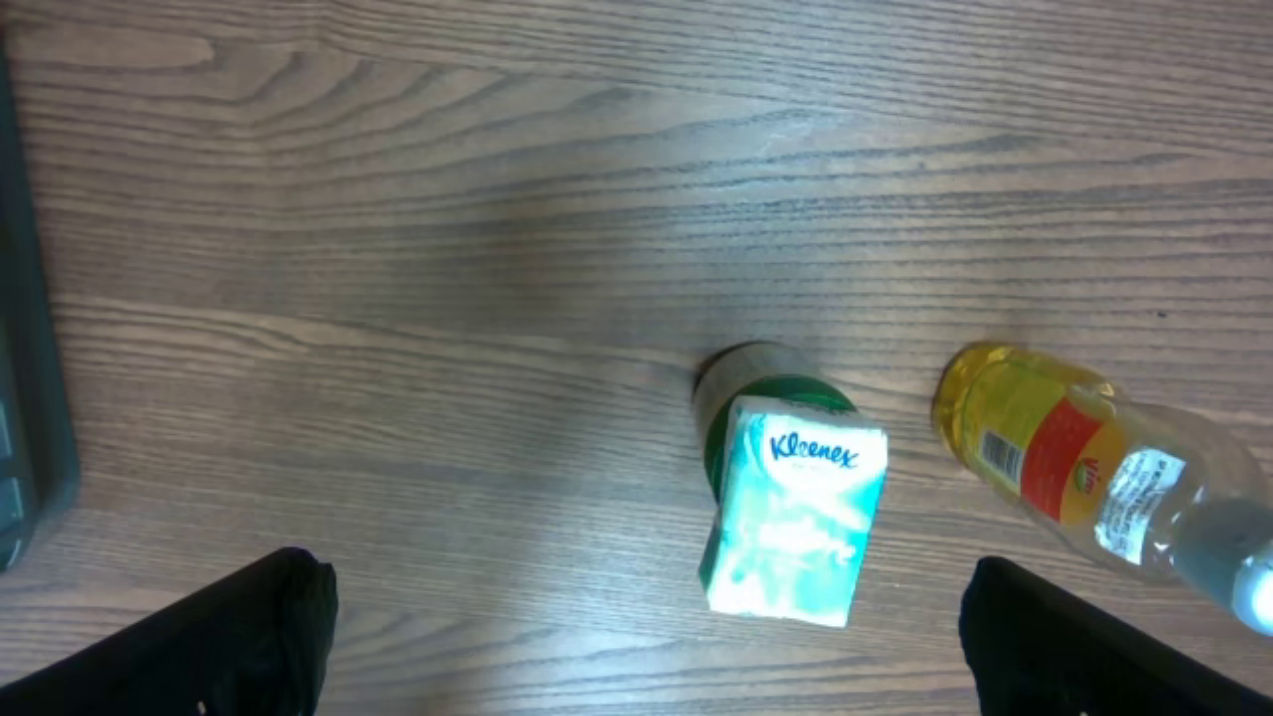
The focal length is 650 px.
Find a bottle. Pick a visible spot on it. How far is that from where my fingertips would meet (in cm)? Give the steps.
Where the fingertips would meet: at (632, 588), depth ≈ 9.5 cm
Bottle: at (1124, 470), depth ≈ 20.9 cm
Ahead = object depth - fingertip depth = 20.9 - 9.5 = 11.4 cm
Right of the fingertips ≈ 16.0 cm
Down from the fingertips ≈ 0.3 cm
Total distance = √(ahead² + right² + down²) = √(11.4² + 16.0² + 0.3²) = 19.6 cm
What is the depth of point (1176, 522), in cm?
19.3
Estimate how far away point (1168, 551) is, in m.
0.194
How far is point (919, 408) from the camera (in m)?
0.328
